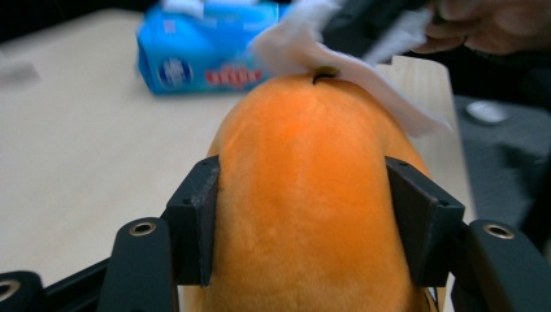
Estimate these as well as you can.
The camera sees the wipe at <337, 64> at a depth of 0.111 m.
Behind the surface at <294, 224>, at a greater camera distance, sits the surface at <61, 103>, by 0.235 m.
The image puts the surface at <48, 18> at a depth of 1.211 m.
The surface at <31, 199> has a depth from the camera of 0.210 m.
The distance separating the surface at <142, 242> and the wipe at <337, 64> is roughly 0.091 m.
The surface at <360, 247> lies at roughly 0.072 m from the camera.
